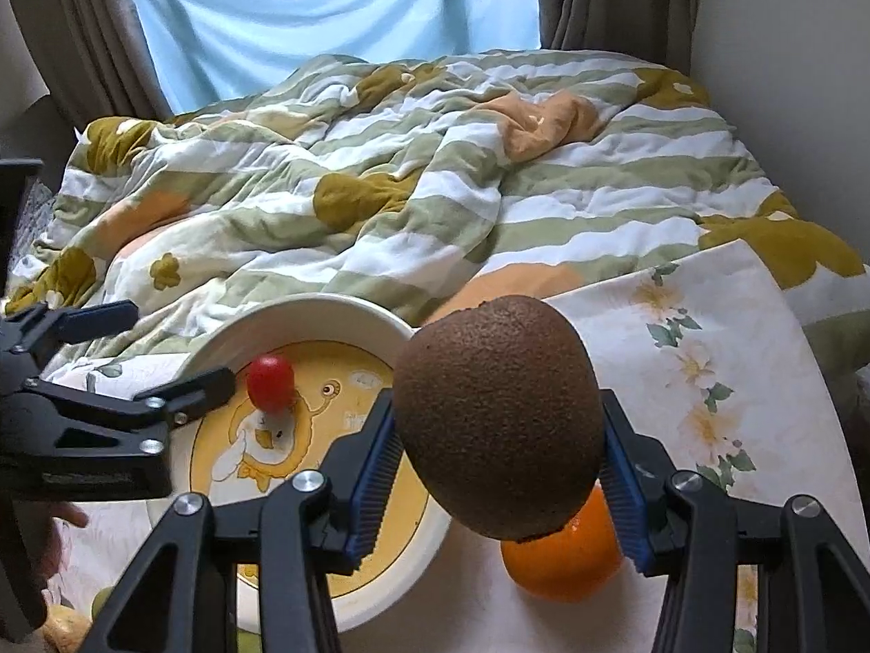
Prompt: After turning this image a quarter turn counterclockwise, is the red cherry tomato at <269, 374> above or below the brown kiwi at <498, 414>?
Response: Below

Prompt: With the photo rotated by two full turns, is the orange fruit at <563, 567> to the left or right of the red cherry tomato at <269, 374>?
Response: Right

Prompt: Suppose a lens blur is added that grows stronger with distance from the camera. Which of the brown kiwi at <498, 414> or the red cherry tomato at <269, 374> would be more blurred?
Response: The red cherry tomato

